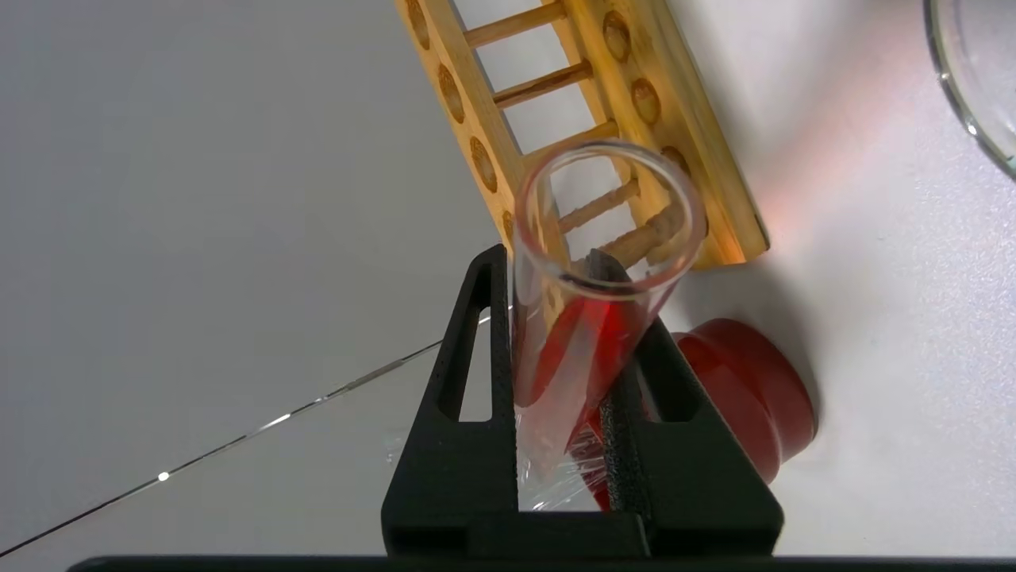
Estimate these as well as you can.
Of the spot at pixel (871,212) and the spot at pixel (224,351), the spot at pixel (871,212) is lower.
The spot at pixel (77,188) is 29.7 cm above the tabletop.
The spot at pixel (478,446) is 13.6 cm above the tabletop.
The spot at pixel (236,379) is 26.1 cm above the tabletop.
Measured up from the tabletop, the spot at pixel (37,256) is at 33.7 cm.
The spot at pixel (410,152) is 7.9 cm above the tabletop.
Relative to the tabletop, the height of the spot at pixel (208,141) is 20.8 cm.
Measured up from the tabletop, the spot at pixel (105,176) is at 27.8 cm.
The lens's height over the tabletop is 13.9 cm.
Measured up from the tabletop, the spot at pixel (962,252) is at 0.0 cm.
